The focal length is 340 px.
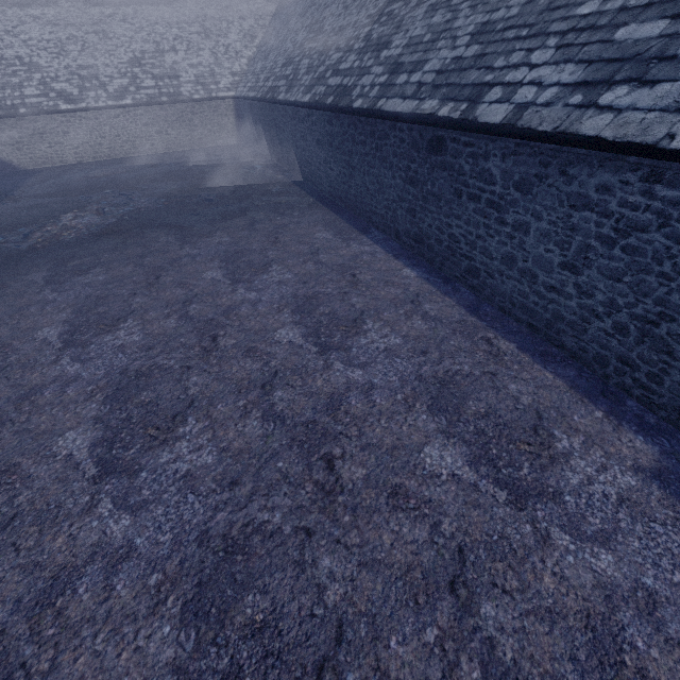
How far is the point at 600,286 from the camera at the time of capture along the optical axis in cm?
444

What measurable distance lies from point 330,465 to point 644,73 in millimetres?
5608

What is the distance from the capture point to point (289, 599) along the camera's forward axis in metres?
2.97

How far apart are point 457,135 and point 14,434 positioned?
27.1 feet

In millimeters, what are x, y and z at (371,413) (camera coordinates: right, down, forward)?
(418, 986, 4539)

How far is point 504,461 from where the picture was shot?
3885 mm

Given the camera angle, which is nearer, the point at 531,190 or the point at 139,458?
the point at 139,458

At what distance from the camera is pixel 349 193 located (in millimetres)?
10922

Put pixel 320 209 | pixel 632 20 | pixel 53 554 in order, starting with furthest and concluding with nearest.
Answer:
pixel 320 209, pixel 632 20, pixel 53 554

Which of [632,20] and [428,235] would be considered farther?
[428,235]

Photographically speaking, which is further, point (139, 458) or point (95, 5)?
point (95, 5)

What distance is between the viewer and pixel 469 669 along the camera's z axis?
8.41 feet

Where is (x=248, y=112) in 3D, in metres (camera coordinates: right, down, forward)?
(-5.85, -14.52, 21.66)

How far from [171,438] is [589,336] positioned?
585 centimetres

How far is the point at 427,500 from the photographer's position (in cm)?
358

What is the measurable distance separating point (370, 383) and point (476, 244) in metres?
3.44

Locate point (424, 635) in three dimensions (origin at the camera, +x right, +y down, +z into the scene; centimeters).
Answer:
(68, 238, 273)

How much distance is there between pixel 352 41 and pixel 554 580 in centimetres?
1426

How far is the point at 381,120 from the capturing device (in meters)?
8.08

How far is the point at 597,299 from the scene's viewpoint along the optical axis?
4523 millimetres

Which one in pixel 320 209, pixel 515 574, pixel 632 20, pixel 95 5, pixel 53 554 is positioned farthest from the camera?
pixel 95 5

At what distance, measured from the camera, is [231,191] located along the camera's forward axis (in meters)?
14.2

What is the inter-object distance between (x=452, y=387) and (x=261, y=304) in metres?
4.06
